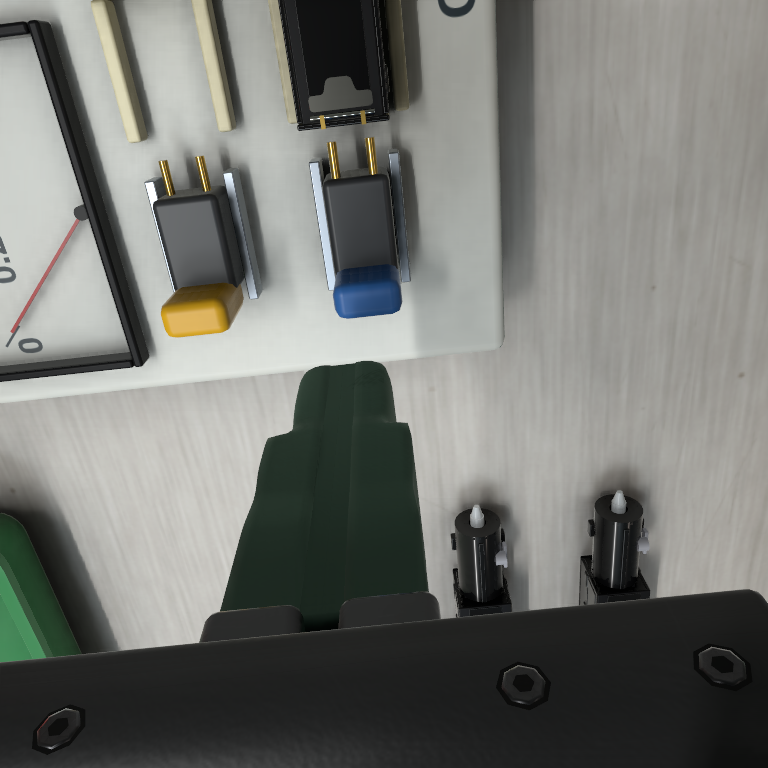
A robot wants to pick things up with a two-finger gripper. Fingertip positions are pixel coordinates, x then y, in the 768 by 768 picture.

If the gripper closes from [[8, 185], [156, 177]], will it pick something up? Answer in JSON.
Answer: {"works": false, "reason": "finger_hits_object"}

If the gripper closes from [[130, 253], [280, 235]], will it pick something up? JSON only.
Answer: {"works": true}

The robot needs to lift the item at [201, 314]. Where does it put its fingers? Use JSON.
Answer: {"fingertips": [[132, 243], [273, 225]]}

